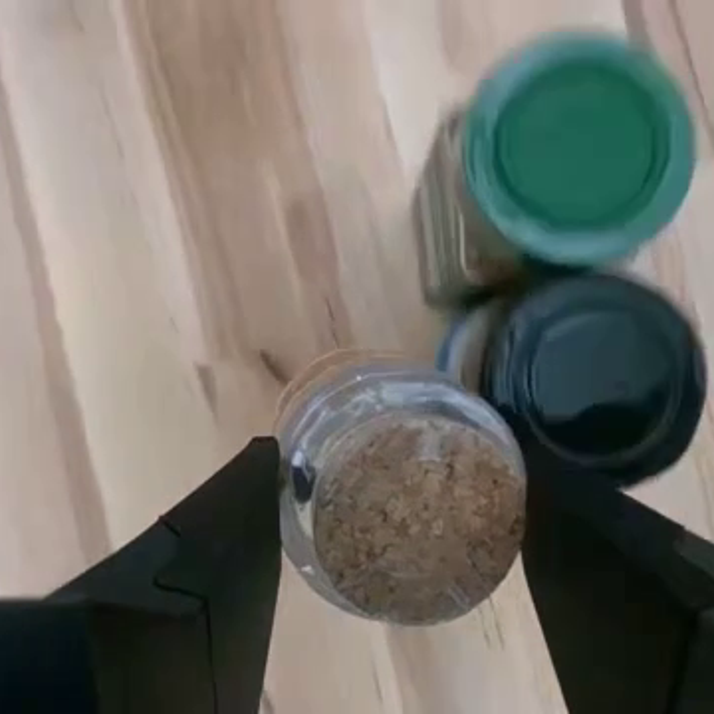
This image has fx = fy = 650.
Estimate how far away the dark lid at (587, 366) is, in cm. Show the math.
Real span ≈ 4.2 cm
Endpoints: (497, 329), (700, 413)
Apparent span = √((700 - 497)² + (413 - 329)²) = 220 px
Distance from the camera = focal length · real span / apparent span = 650 · 4.2 / 220 = 12.4 cm
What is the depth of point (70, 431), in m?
0.230
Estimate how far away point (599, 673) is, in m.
0.076
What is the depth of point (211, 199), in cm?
23.0
